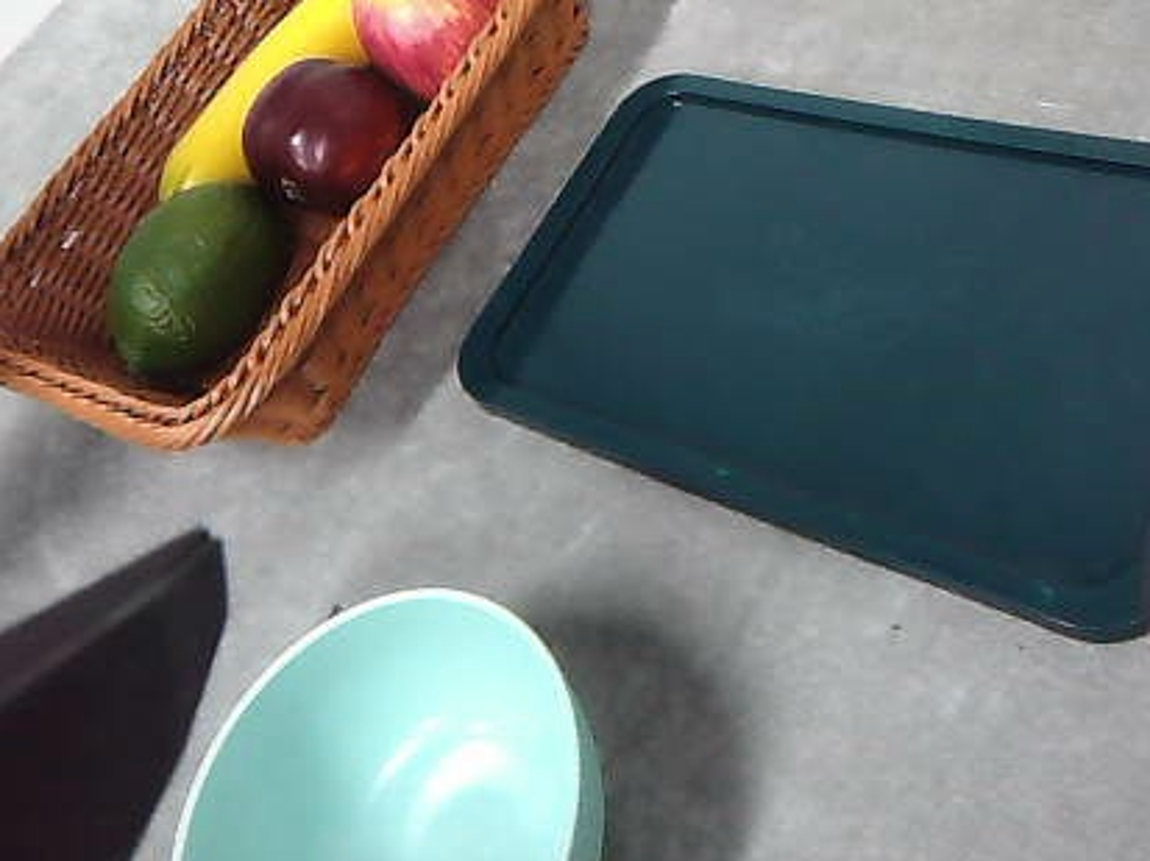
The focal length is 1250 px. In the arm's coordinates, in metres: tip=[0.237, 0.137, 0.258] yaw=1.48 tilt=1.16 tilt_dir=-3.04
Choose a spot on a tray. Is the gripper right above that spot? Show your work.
Tray: at (956, 349)
Where the gripper would land: below the image
Offset right in the image: about -0.002 m
Offset up in the image: about 0.191 m
Image right, in the arm's axes = (cos(yaw), sin(yaw)) = (cos(1.48), sin(1.48)) = (0.091, 0.996)
Image up, in the arm's axes = (-sin(yaw), cos(yaw)) = (-0.996, 0.091)
Move = offset right * image right + offset up * image up = -0.002 * (0.091, 0.996) + 0.191 * (-0.996, 0.091) = (-0.190, 0.015) m
Goal = tip + move = (0.237, 0.137) + (-0.190, 0.015) = (0.047, 0.152) m
Distance to move = sqrt((-0.190)^2 + 0.015^2) = 0.191 m
Lined up (within 0.02 m)? 0.191 >= 0.02, so no
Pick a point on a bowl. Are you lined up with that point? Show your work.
Bowl: at (399, 781)
Where the gripper would land: below the image
Offset right in the image: about -0.191 m
Offset up in the image: about 0.083 m
Image right, in the arm's axes = (cos(yaw), sin(yaw)) = (cos(1.48), sin(1.48)) = (0.091, 0.996)
Image up, in the arm's axes = (-sin(yaw), cos(yaw)) = (-0.996, 0.091)
Move = offset right * image right + offset up * image up = -0.191 * (0.091, 0.996) + 0.083 * (-0.996, 0.091) = (-0.100, -0.183) m
Goal = tip + move = (0.237, 0.137) + (-0.100, -0.183) = (0.137, -0.046) m
Distance to move = sqrt((-0.100)^2 + (-0.183)^2) = 0.209 m
Lined up (within 0.02 m)? 0.209 >= 0.02, so no
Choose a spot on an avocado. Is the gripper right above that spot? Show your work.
Avocado: at (201, 266)
Where the gripper would land: below the image
Offset right in the image: about -0.274 m
Offset up in the image: about 0.270 m
Image right, in the arm's axes = (cos(yaw), sin(yaw)) = (cos(1.48), sin(1.48)) = (0.091, 0.996)
Image up, in the arm's axes = (-sin(yaw), cos(yaw)) = (-0.996, 0.091)
Move = offset right * image right + offset up * image up = -0.274 * (0.091, 0.996) + 0.270 * (-0.996, 0.091) = (-0.294, -0.248) m
Goal = tip + move = (0.237, 0.137) + (-0.294, -0.248) = (-0.057, -0.111) m
Distance to move = sqrt((-0.294)^2 + (-0.248)^2) = 0.385 m
Lined up (within 0.02 m)? 0.385 >= 0.02, so no
